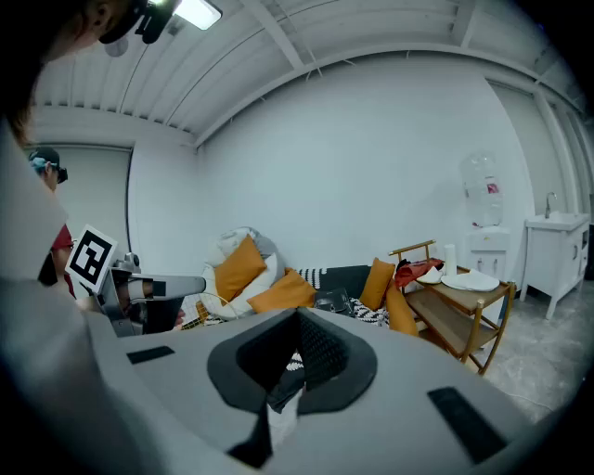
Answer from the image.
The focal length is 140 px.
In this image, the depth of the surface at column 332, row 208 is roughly 1140 mm.
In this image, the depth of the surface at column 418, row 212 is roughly 866 mm.
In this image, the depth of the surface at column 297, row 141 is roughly 1209 mm.
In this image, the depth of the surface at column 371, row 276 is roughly 902 mm.
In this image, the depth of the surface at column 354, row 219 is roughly 1077 mm.
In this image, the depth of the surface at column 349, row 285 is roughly 1056 mm.
